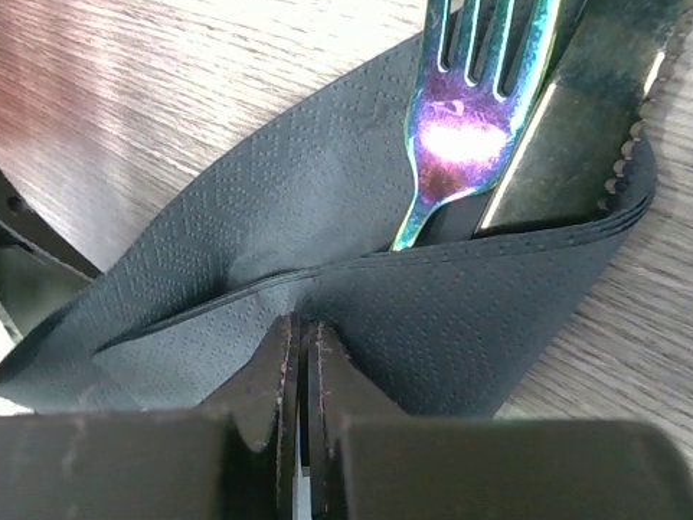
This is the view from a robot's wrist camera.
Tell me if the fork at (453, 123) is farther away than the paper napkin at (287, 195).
nope

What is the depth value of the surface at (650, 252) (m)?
0.096 metres

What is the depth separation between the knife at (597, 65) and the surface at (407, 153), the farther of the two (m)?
0.029 metres

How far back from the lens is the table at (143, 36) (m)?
0.161 metres

